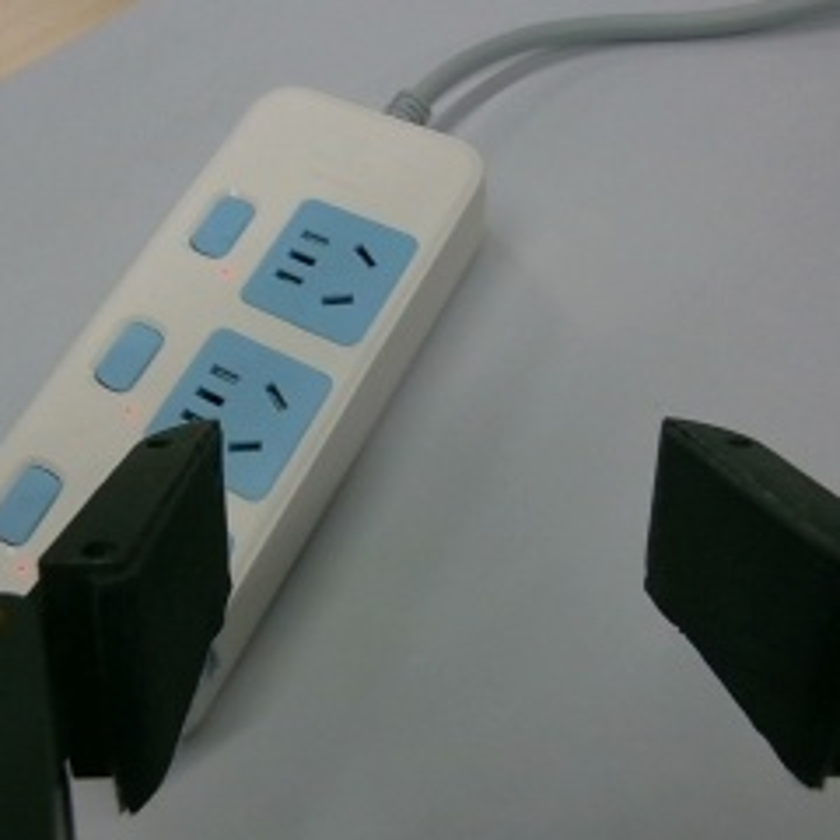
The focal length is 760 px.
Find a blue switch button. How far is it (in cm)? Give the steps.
Position in the image: (29, 498)
Endpoints: (1, 540), (48, 470)
Size in the image = √((48 - 1)² + (540 - 470)²) = 84 px
Actual size ≈ 1.8 cm
Depth = focal length × actual size / size in the image = 760 × 1.8 / 84 = 16.3 cm
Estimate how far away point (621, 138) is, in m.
0.23
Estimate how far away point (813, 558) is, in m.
0.07
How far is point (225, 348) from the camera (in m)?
0.18
